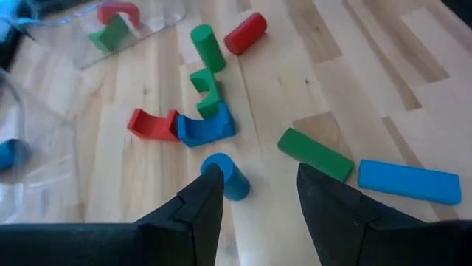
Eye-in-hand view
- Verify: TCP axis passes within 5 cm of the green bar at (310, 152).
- no
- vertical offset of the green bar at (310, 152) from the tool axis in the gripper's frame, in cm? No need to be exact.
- Move 4 cm down.
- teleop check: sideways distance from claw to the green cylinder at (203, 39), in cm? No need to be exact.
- It's 5 cm to the left.
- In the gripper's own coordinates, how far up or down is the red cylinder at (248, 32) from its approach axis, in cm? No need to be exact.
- The gripper should go 8 cm up.
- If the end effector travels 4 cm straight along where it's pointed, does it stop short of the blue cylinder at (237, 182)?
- yes
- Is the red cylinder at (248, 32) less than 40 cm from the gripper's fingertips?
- yes
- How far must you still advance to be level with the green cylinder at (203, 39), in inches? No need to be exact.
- About 8 in.
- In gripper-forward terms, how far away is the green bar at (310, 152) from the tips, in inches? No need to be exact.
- About 5 in, forward only.
